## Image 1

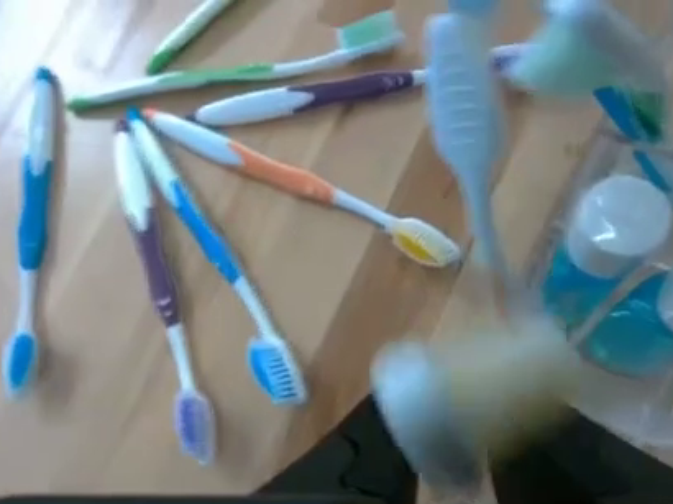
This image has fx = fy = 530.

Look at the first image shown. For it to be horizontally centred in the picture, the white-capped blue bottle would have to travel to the left.
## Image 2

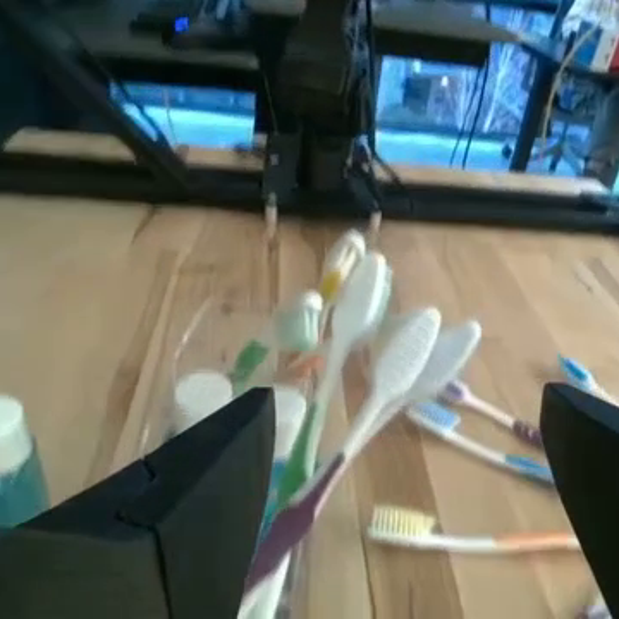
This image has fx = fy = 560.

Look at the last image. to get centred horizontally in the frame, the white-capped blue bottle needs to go right.
